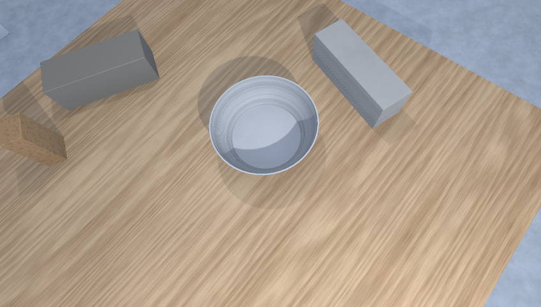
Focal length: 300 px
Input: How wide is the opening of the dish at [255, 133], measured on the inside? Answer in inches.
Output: 5.1
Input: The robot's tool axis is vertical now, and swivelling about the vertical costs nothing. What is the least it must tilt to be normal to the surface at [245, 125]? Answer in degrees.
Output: 0
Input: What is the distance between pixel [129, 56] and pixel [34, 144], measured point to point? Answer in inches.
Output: 6.3
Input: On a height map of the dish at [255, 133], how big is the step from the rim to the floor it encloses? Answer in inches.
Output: 1.6
